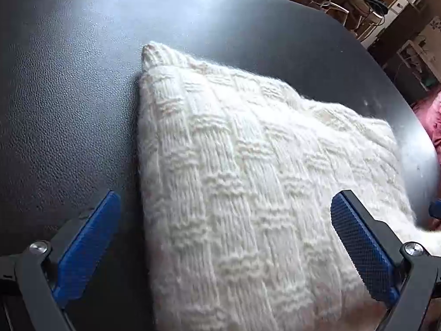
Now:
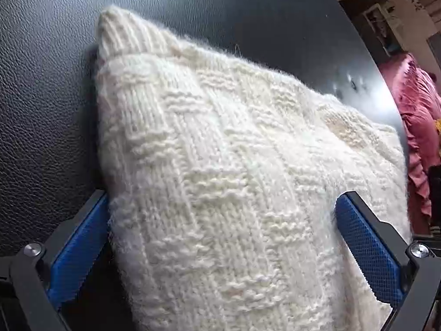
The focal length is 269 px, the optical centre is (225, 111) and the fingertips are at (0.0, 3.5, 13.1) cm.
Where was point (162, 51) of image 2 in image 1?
[184, 65]
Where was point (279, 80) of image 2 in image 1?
[267, 81]
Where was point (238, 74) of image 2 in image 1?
[235, 77]
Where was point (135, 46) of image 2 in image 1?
[166, 62]
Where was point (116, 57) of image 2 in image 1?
[153, 67]
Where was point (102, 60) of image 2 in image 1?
[144, 71]
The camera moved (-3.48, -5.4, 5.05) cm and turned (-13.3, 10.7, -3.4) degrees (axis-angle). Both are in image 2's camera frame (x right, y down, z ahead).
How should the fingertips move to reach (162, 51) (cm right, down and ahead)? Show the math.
Match in image 1: (184, 65)
Lens distortion: small
Corrected for the turn = (184, 65) rotated by (13.3, -10.7, 3.4) degrees = (130, -12)
Shift in y = -12 - 51 = -63 px
Pixels from centre = -12 - 111 = -123 px
Depth = (focal length * move down - pixels from centre * move ahead) / shift = (269 * (-5.4) - (-123) * 5.05) / (-63) = (-1452.6 - (-621.15)) / (-63) = -831.45 / (-63) = 13.2 cm
Right of the camera ~ -3.2 cm
Down from the camera ~ -3.1 cm
Offset = (right, down, depth) - fingertips = (-3.2, -3.1, 13.2) - (0.0, 3.5, 13.1) = (-3.2, -6.6, 0.1) cm
If I closed now, would that point be between the fingertips? no
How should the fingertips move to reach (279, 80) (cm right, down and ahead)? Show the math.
Match in image 1: (267, 81)
Lens distortion: small
Corrected for the turn = (267, 81) rotated by (13.3, -10.7, 3.4) degrees = (221, 17)
Shift in y = 17 - 80 = -63 px
Pixels from centre = 17 - 111 = -94 px
Depth = (focal length * move down - pixels from centre * move ahead) / shift = (269 * (-5.4) - (-94) * 5.05) / (-63) = (-1452.6 - (-474.7)) / (-63) = -977.9 / (-63) = 15.5 cm
Right of the camera = (x - centre x) * depth / focal length = (279 - 225) * 15.5 / 269 = 3.1 cm
Down from the camera = (y - centre y) * depth / focal length = (80 - 111) * 15.5 / 269 = -1.8 cm
Offset = (right, down, depth) - fingertips = (3.1, -1.8, 15.5) - (0.0, 3.5, 13.1) = (3.1, -5.3, 2.4) cm
If I closed now, would that point be between the fingertips? no
